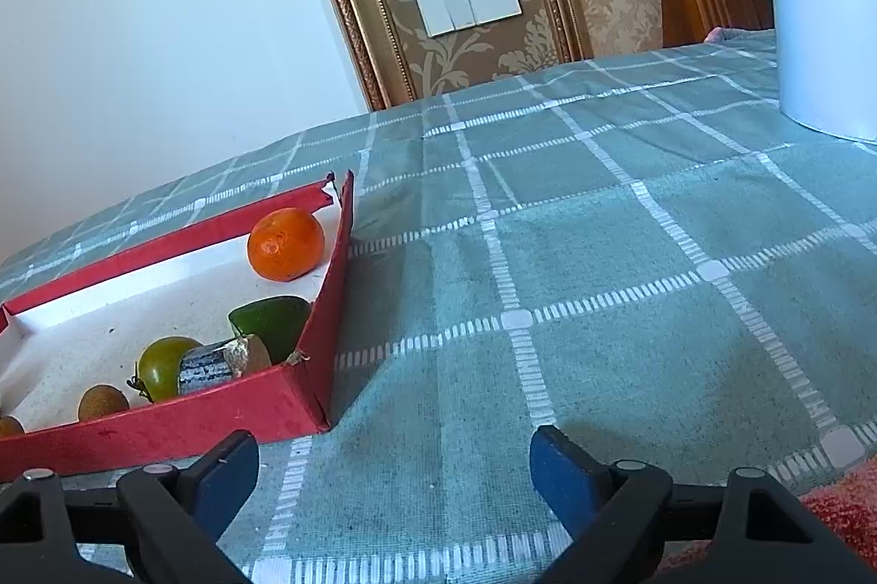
**Compute the depth of the tray in camera coordinates. Reply in plain English.**
0.200 m, roughly.

**Compute the depth of the cloth in camera coordinates. Reply in plain English.**
0.229 m, roughly.

**Compute the depth of the orange in camera coordinates. Reply in plain English.**
0.301 m, roughly.

**will need to grip the orange, how wide is it
Reply in plain English.**
Just about 0.048 m.

